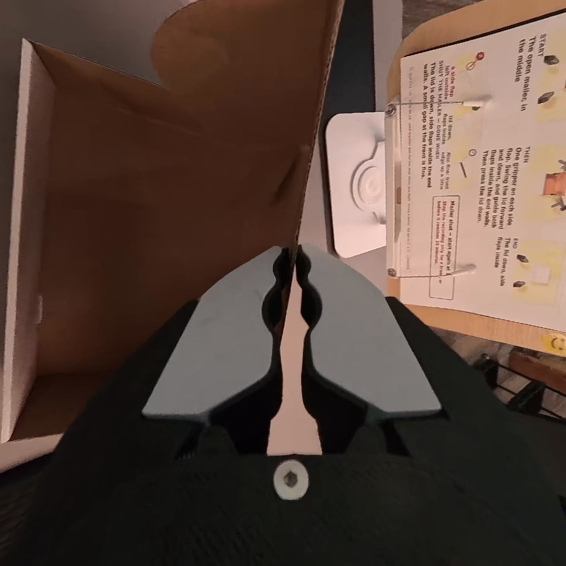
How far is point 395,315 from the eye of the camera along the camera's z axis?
8.8cm

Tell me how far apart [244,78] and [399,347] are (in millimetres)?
152

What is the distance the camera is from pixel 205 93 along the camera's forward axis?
184 millimetres

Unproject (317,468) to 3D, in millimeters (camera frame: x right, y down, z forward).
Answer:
(6, 31, 53)

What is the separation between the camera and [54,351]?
1.159 feet

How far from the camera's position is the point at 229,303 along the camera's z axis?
96mm

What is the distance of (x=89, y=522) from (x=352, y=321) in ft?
0.219

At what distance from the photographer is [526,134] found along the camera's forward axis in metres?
0.265

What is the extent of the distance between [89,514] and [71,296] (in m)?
0.357

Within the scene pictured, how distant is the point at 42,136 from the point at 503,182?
43.2cm

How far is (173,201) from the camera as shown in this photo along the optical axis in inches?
14.25

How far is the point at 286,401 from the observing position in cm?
54.7

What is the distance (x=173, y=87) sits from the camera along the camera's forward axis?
0.185 meters

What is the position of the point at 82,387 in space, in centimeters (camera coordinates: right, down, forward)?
(-21.9, 11.4, 35.1)

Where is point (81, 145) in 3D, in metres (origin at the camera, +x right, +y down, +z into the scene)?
(-0.203, -0.140, 0.310)

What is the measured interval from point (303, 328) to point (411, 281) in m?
0.205

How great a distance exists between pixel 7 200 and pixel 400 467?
39.4 centimetres

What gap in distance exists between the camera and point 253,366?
76 mm
